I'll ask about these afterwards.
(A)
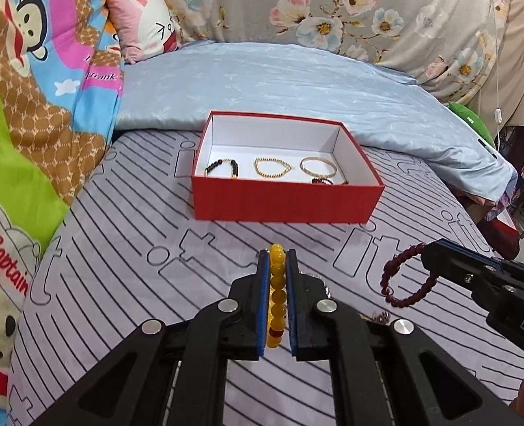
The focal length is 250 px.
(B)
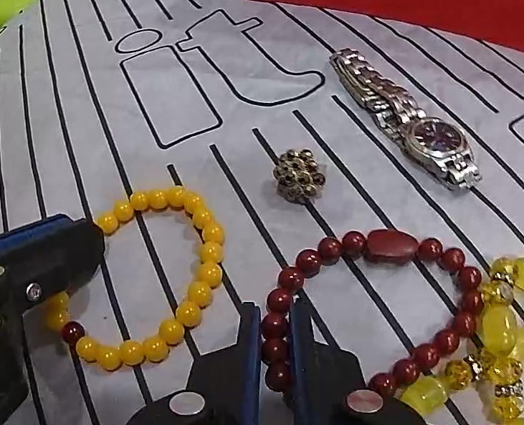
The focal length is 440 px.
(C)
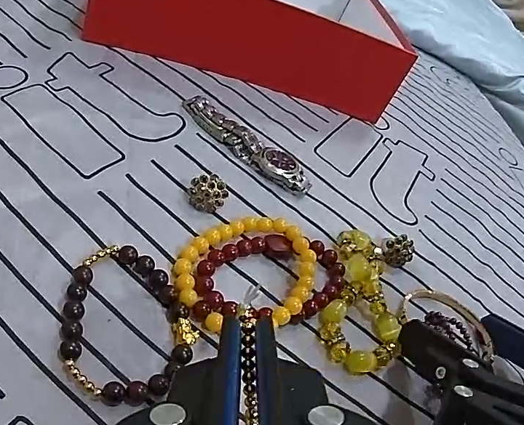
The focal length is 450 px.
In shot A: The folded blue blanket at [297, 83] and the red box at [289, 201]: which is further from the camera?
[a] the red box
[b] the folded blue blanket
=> b
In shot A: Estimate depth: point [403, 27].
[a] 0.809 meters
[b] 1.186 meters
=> a
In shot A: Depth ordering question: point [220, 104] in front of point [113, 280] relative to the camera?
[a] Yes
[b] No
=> b
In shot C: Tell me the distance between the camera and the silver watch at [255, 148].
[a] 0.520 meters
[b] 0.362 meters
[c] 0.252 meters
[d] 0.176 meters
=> c
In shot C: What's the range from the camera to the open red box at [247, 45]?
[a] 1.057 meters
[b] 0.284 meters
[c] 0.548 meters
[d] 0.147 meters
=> b
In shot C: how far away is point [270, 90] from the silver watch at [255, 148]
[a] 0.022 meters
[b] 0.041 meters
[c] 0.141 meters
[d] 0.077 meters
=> d
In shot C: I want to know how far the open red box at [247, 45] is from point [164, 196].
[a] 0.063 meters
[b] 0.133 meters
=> b
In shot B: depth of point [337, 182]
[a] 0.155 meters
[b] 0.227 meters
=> a
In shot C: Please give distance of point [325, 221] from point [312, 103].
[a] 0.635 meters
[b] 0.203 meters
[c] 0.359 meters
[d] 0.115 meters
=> d
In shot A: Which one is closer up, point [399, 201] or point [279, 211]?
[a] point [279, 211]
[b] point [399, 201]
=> a
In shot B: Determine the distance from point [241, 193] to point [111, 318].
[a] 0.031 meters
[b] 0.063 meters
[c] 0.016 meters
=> b
